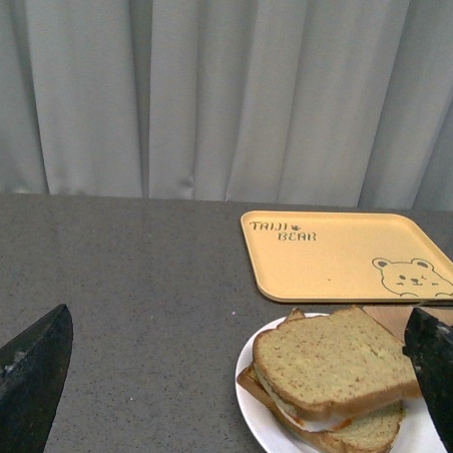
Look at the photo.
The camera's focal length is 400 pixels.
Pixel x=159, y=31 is 28 cm above the table.
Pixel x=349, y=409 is 5 cm above the table.
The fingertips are 27 cm off the table.
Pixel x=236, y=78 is 22 cm above the table.
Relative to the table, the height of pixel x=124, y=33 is 28 cm.
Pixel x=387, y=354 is 6 cm above the table.
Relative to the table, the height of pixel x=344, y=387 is 6 cm.
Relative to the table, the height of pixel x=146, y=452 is 0 cm.
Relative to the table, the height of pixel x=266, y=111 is 18 cm.
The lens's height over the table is 34 cm.
